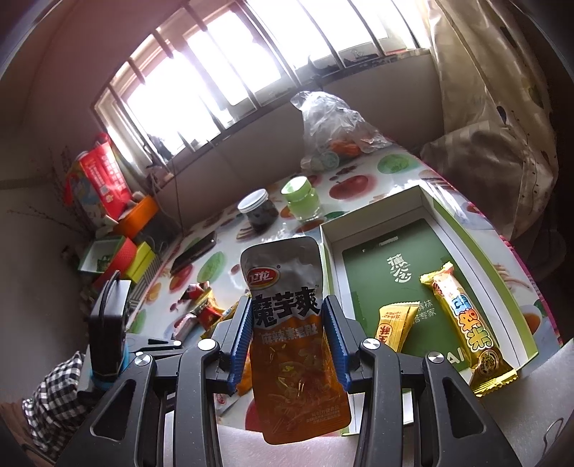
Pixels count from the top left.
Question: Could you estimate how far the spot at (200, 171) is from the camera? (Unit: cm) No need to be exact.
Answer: Roughly 69 cm.

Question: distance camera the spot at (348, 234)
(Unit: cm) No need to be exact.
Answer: It's 29 cm away.

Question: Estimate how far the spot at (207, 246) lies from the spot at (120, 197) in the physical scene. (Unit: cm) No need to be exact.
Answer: About 48 cm, straight-line.

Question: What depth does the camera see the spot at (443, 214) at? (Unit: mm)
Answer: Close to 198 mm.

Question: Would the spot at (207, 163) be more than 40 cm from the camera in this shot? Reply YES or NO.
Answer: YES

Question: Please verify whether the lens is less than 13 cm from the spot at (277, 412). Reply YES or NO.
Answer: YES

